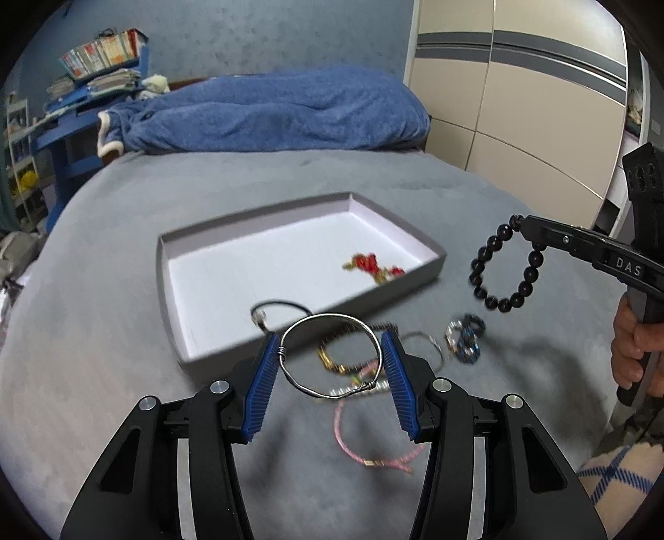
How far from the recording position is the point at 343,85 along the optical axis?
931mm

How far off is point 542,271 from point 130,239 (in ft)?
2.29

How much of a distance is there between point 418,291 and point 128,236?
424 mm

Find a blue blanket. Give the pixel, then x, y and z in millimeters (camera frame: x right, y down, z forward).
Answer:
(270,112), at (-234, -614, 811)

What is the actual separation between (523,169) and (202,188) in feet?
4.81

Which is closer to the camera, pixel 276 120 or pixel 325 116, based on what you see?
pixel 276 120

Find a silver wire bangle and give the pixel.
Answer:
(332, 357)

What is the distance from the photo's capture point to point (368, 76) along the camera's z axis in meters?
0.96

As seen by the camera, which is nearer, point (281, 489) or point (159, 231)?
point (281, 489)

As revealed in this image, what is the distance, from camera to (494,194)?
673 millimetres

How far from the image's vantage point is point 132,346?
17.4 cm

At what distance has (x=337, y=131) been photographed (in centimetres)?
90.5

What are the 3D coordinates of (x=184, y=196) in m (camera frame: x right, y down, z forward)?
(-0.293, -0.156, 0.431)

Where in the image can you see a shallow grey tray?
[166, 291]

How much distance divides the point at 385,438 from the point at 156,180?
685mm

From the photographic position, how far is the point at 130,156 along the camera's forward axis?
0.60m

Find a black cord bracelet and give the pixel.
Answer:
(282, 310)

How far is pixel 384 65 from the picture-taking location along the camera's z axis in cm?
149.0

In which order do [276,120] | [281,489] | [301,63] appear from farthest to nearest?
[301,63], [276,120], [281,489]

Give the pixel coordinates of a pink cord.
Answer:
(365,453)

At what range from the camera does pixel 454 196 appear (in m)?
0.59

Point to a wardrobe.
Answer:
(519, 96)

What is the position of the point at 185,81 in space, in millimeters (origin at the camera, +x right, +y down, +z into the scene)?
(-914, -1204, 1052)
